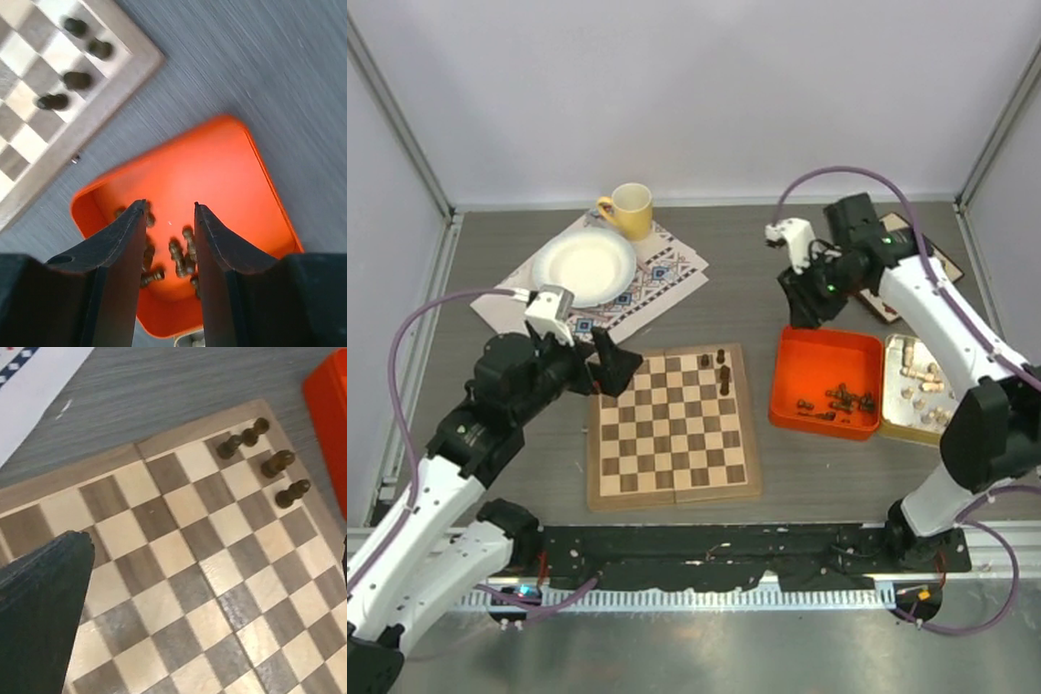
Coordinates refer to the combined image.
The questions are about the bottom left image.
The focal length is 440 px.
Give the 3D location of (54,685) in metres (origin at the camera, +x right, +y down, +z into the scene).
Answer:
(-0.032, 0.044, 0.125)

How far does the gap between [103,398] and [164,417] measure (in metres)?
0.06

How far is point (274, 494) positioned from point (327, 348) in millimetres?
232

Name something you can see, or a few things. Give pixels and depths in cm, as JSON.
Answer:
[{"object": "board", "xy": [192, 587], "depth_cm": 34.0}]

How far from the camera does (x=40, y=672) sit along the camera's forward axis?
0.12 metres

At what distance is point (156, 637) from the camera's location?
324 mm

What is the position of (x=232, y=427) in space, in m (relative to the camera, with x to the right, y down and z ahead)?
(0.055, -0.086, 0.391)

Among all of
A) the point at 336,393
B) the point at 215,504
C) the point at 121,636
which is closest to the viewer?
the point at 121,636

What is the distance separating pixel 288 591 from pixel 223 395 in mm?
204

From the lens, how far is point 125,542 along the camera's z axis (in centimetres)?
33.6

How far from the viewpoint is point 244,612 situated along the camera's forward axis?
13.64 inches

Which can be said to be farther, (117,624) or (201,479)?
(201,479)

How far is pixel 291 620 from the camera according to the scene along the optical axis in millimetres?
356

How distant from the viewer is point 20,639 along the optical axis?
0.10m

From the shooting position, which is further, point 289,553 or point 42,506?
point 289,553

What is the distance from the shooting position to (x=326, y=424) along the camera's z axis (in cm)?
43.1

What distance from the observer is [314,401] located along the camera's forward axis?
0.45 meters

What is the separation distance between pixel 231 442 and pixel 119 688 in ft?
0.68
